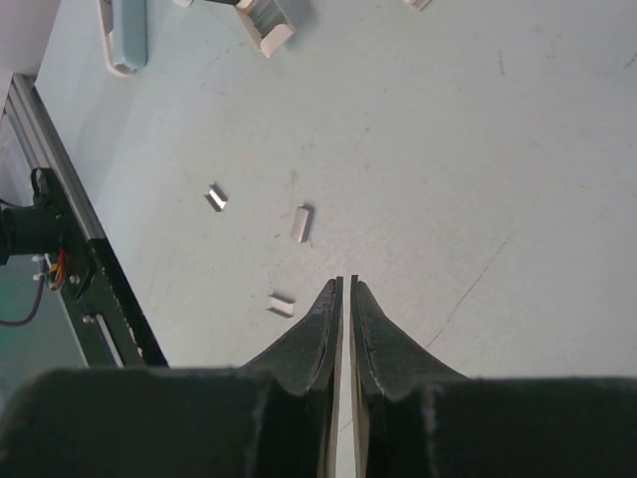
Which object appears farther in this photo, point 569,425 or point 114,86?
point 114,86

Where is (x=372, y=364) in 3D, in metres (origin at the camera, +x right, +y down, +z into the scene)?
(0.010, 0.023, 0.077)

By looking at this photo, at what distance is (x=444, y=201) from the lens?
271 millimetres

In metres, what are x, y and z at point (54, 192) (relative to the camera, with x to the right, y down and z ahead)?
(-0.369, -0.065, 0.626)

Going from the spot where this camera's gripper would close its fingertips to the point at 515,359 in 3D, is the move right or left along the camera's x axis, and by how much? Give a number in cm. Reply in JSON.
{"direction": "right", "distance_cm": 10.7}

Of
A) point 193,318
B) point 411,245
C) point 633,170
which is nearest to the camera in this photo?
point 633,170

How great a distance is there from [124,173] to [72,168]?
0.574ft

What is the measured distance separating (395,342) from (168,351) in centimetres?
43.7

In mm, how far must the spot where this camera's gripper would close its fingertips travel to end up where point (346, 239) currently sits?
173

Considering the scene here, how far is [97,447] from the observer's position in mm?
31

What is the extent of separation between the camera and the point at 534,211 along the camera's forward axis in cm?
23.6

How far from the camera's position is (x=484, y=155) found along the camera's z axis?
254 mm

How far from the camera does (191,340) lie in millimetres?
449

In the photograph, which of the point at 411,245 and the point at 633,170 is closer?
the point at 633,170

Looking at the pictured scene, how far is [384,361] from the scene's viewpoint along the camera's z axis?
0.079 m

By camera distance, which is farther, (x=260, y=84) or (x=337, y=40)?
(x=260, y=84)

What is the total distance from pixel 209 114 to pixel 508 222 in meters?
0.298

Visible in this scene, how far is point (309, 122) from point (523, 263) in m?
0.193

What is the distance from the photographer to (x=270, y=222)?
371mm

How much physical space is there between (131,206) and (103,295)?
13.1 cm

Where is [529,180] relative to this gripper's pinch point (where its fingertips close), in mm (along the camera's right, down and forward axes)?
(111, -50, 89)

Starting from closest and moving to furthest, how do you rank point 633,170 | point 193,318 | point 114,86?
point 633,170 → point 193,318 → point 114,86

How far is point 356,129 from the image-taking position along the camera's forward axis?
1.025ft

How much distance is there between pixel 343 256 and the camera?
0.323 meters

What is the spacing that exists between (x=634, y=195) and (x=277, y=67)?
27.8 centimetres

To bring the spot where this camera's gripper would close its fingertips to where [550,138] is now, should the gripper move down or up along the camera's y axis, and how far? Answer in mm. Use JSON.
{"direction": "up", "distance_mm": 73}

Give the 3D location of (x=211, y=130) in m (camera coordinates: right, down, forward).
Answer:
(-0.101, -0.103, 0.419)
